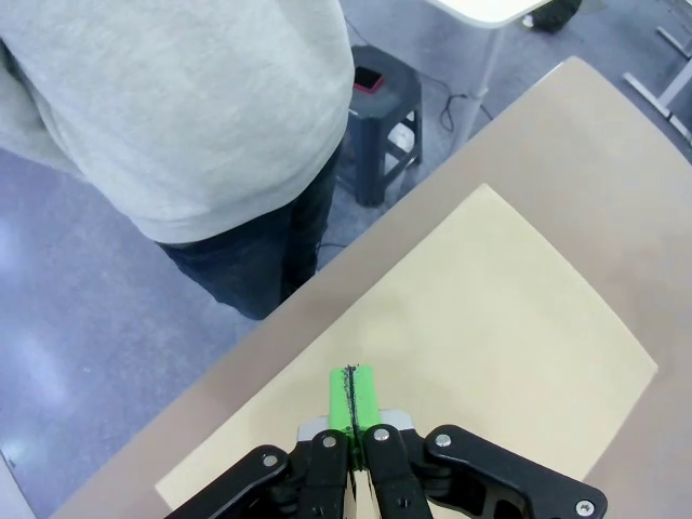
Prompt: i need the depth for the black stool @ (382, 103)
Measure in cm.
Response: 101.5 centimeters.

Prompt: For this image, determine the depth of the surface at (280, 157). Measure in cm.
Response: 42.2 centimeters.

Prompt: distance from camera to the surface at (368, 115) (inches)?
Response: 39.5 inches.

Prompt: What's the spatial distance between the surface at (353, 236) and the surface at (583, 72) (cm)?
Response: 99.6 centimeters.

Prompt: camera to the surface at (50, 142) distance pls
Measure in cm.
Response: 31.7 centimeters.

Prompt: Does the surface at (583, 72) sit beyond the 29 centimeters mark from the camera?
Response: Yes.

